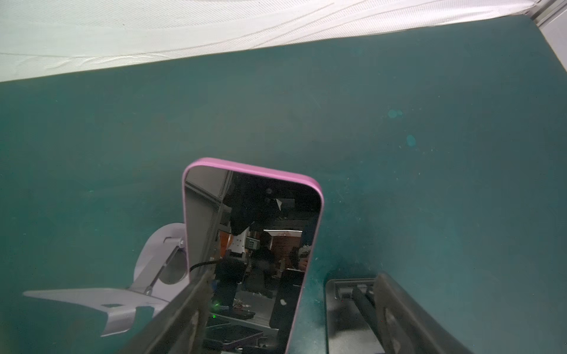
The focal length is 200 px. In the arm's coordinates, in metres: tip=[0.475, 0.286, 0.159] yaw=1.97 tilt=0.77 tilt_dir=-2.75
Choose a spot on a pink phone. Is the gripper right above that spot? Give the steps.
Pink phone: at (252, 210)
Spot straight below the gripper: (291, 275)
Offset right in the image ≈ -0.019 m
Offset up in the image ≈ 0.032 m
Image right, in the arm's axes = (cos(yaw), sin(yaw)) = (cos(1.97), sin(1.97)) = (-0.389, 0.921)
Image up, in the arm's axes = (-sin(yaw), cos(yaw)) = (-0.921, -0.389)
Move = offset right × image right + offset up × image up = -0.019 × (-0.389, 0.921) + 0.032 × (-0.921, -0.389) = (-0.022, -0.030) m
Goal = tip + move = (0.475, 0.286) + (-0.022, -0.030) = (0.453, 0.256) m
Distance to move = √((-0.022)² + (-0.030)²) = 0.037 m
Lined up (within 0.02 m)? 0.037 ≥ 0.02, so no
